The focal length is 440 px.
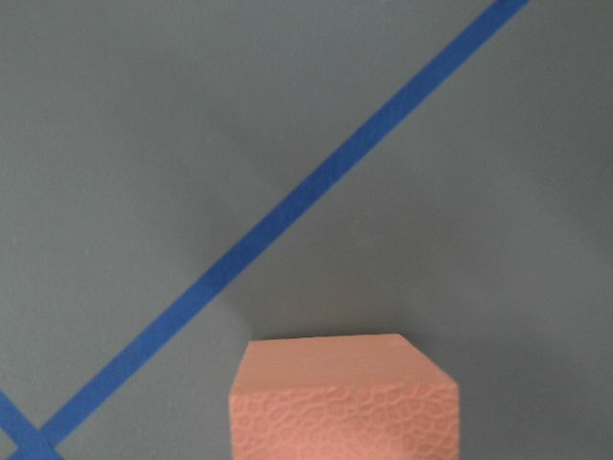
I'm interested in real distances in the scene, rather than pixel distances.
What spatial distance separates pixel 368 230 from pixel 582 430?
13.0 centimetres

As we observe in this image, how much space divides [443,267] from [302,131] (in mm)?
86

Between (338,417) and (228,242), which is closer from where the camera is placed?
(338,417)

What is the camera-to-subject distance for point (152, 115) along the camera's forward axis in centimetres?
19.4

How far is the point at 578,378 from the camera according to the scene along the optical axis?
195 millimetres

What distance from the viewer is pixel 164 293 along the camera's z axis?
19.1 cm

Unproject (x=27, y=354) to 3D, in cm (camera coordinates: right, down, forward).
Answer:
(-11.9, 5.2, 18.8)

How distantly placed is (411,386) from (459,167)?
0.352 feet

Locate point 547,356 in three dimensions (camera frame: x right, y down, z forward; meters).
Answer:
(0.106, 0.055, 0.195)

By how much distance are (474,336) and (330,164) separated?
0.098 m

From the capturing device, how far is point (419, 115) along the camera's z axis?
19.6 cm

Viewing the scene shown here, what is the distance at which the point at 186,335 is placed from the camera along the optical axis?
0.191 meters

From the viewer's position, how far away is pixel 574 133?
198 mm

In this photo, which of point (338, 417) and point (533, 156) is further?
point (533, 156)

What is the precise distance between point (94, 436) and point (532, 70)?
249 mm

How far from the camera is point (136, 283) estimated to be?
191mm

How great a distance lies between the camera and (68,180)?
0.627 ft

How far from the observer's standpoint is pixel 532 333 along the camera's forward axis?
0.195 meters

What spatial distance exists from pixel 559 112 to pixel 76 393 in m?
0.244

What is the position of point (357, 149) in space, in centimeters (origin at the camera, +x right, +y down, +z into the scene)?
(2.2, -3.6, 19.5)

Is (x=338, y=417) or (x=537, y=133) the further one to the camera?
(x=537, y=133)
